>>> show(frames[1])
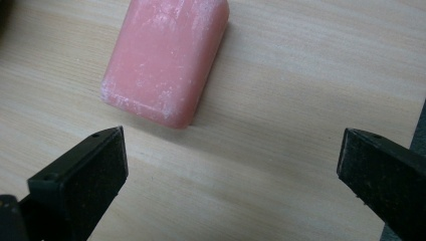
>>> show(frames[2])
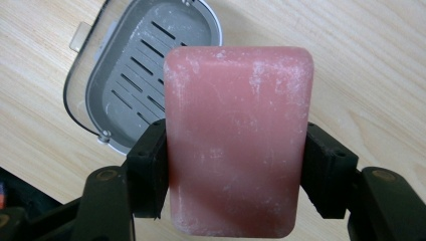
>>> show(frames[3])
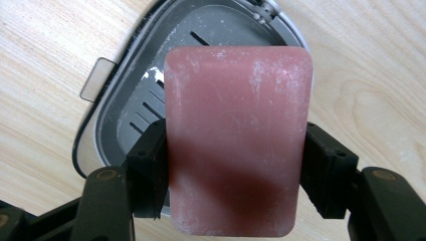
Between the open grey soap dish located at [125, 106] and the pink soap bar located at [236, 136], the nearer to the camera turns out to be the pink soap bar.
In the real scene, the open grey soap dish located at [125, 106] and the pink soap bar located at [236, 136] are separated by 8.2 centimetres, point to point.
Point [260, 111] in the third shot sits 7.4 centimetres from the camera.
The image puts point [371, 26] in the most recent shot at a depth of 13.8 centimetres.
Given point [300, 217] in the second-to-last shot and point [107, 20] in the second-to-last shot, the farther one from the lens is point [300, 217] in the second-to-last shot.
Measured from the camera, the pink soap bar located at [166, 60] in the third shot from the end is 11.3 centimetres away.
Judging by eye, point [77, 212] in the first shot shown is 6.1 centimetres from the camera.
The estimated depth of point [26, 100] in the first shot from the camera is 16.5 centimetres.
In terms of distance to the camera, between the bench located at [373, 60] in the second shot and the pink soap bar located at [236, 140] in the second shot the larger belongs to the bench.
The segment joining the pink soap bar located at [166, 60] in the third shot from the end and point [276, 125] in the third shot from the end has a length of 7.3 centimetres.
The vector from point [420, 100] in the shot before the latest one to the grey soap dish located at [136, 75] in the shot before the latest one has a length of 25.1 centimetres.
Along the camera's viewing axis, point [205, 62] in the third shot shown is 7.1 centimetres out.
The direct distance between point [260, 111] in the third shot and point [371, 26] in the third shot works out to 12.0 centimetres.
